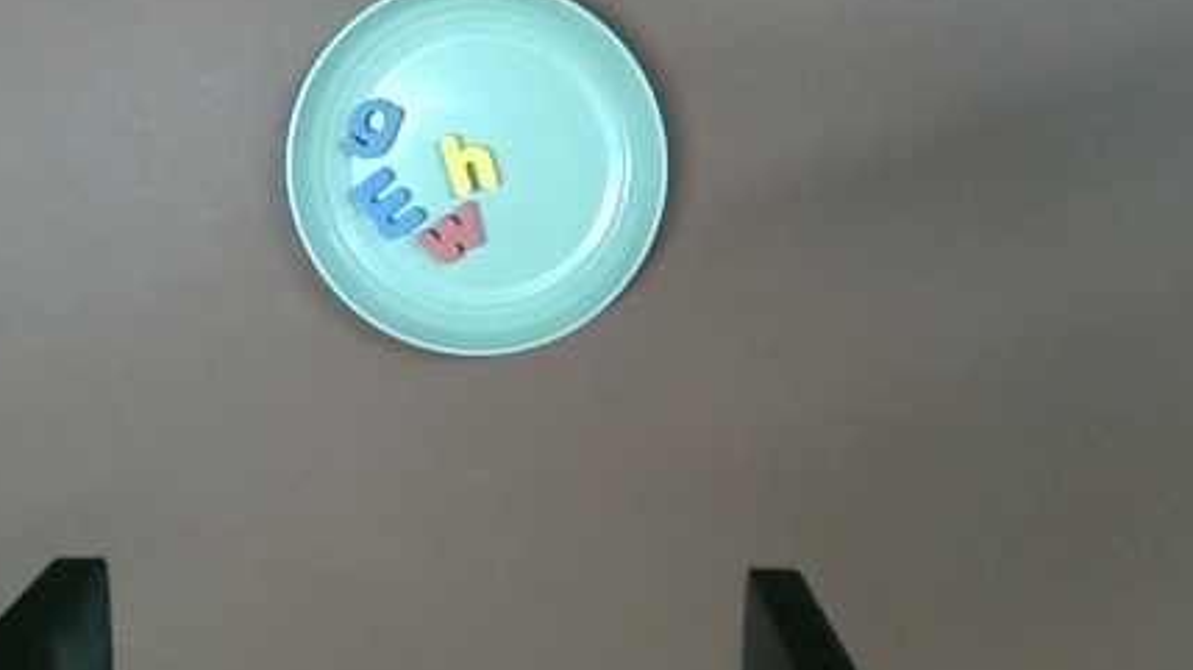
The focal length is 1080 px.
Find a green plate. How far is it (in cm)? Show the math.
Position in the image: (499, 65)
Opposite edges: (287, 165), (666, 165)
Size in the image = 666 - 287 = 379 px
Physical size ~ 19.9 cm
Distance from the camera = focal length * physical size / size in the image = 1080 * 19.9 / 379 = 56.7 cm
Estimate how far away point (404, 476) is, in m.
0.61
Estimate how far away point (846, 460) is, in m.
0.60
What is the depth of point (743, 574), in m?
0.61
